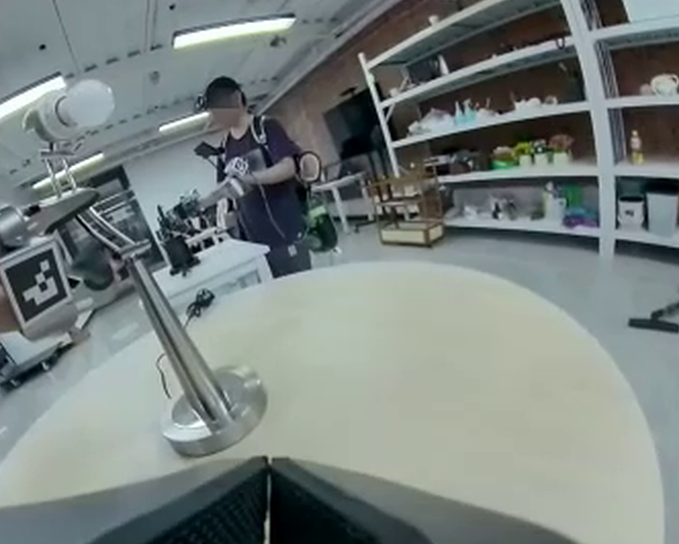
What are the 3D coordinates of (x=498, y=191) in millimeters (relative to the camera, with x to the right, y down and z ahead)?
(1612, -826, 3062)

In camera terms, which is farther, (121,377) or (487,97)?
(487,97)

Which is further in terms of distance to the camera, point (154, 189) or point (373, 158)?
point (154, 189)

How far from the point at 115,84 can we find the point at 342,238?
3.62 metres

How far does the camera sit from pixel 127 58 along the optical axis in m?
2.56

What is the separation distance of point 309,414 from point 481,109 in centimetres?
296.0

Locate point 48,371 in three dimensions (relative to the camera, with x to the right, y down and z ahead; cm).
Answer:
(-374.2, 122.7, 274.4)

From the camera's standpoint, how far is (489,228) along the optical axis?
125.83 inches

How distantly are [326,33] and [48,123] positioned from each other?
502.3 cm

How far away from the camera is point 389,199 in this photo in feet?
12.85

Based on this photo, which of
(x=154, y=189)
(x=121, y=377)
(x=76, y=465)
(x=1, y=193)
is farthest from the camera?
(x=154, y=189)

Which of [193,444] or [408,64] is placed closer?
[193,444]

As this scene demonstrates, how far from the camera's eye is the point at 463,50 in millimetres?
2803

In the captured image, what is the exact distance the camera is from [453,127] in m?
2.74

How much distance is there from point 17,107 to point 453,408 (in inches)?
130.22

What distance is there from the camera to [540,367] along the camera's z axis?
1.075ft

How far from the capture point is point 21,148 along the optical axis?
273.6 centimetres

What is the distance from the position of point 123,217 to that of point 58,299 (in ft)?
19.42

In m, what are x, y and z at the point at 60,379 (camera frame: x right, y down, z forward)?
(-3.159, 1.185, 2.475)

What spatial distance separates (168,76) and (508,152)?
4154 millimetres

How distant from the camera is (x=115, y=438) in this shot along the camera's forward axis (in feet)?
1.19

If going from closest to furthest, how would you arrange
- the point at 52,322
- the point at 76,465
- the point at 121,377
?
the point at 52,322, the point at 76,465, the point at 121,377

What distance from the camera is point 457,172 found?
113.58 inches
